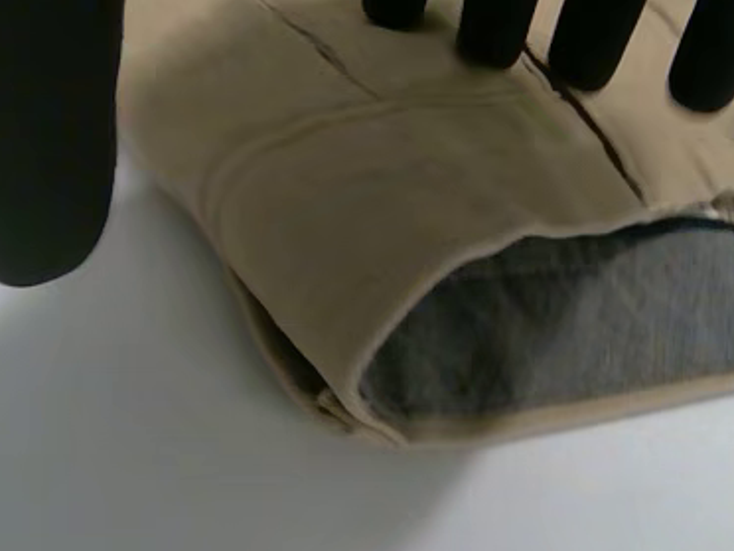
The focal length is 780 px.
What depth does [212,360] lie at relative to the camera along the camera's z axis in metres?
0.136

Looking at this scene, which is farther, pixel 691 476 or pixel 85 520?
pixel 691 476

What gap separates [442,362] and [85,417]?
6.5 centimetres

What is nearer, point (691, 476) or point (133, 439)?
point (133, 439)

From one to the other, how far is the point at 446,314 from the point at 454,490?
0.119 ft

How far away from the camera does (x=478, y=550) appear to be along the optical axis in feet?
0.437

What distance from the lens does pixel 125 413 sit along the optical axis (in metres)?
0.127

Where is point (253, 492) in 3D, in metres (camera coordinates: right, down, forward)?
(-0.018, 0.034, 0.127)

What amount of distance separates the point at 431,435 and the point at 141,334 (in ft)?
0.176

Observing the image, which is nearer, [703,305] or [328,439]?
[328,439]

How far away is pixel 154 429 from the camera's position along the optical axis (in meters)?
0.127

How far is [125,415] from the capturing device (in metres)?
0.127

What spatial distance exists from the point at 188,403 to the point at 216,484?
0.014m

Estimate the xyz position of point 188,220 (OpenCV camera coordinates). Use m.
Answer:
(-0.034, -0.011, 0.150)

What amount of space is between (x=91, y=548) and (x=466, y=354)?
0.075 metres

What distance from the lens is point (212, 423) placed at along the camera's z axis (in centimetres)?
13.0

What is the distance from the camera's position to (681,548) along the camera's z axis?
0.486ft

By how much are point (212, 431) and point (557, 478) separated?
0.212 ft

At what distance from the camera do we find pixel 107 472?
0.121 meters

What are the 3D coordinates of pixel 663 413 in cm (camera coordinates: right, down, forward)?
(6.4, 3.0, 16.6)

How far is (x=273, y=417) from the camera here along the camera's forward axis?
0.134 m
